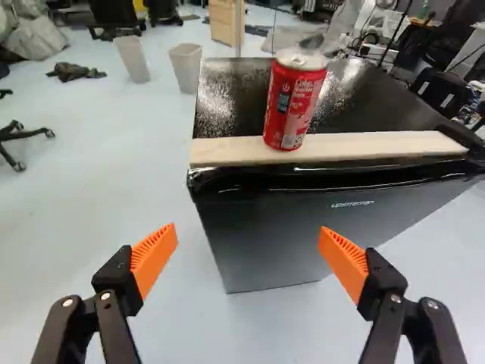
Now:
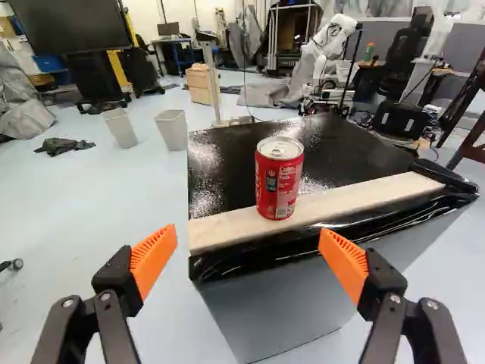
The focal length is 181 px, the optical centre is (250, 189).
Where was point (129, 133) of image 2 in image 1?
[142, 66]
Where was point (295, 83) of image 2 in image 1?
[333, 31]
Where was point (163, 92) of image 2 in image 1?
[181, 24]
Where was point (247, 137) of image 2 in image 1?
[266, 72]
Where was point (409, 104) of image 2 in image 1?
[454, 76]
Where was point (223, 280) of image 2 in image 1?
[219, 197]
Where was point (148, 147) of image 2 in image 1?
[160, 83]
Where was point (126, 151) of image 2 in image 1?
[138, 85]
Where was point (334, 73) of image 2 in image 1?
[380, 25]
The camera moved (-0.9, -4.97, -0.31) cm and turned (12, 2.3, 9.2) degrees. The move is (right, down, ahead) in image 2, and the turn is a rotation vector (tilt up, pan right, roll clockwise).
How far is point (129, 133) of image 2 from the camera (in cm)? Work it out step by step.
Match in image 1: (142, 66)
Lens distortion: small
Corrected for the turn = (142, 66) rotated by (-12, -2.3, -9.2) degrees = (129, 130)
Disparity in y = 130 − 133 = -3 px, too small to triangulate
Depth by eye ≈ 209.4 cm
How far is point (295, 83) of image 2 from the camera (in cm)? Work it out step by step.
Match in image 1: (333, 31)
Lens distortion: small
Corrected for the turn = (333, 31) rotated by (-12, -2.3, -9.2) degrees = (294, 81)
Disparity in y = 81 − 83 = -2 px, too small to triangulate
Depth by eye ≈ 286.5 cm
